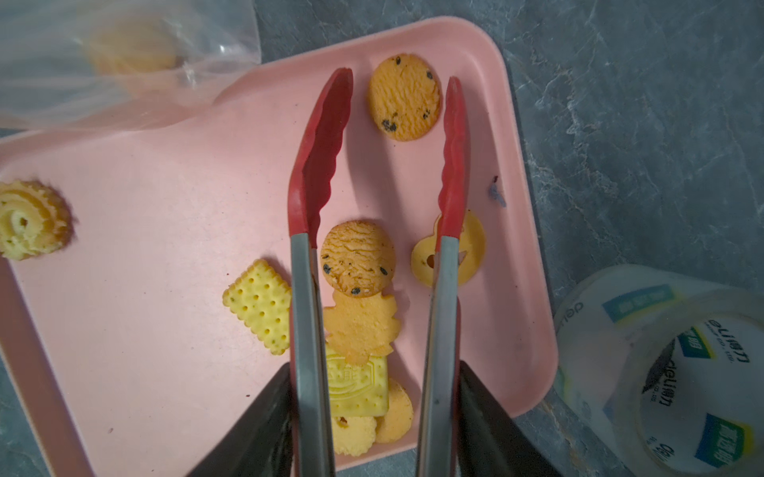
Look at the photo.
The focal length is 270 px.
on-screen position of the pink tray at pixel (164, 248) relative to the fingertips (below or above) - above
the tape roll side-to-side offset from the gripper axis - right by 0.19 meters
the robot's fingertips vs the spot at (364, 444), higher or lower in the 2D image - higher
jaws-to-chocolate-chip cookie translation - right by 0.01 meters; up by 0.08 meters; forward by 0.10 meters
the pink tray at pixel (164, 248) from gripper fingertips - 0.14 meters
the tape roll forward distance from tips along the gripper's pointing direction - 0.06 meters
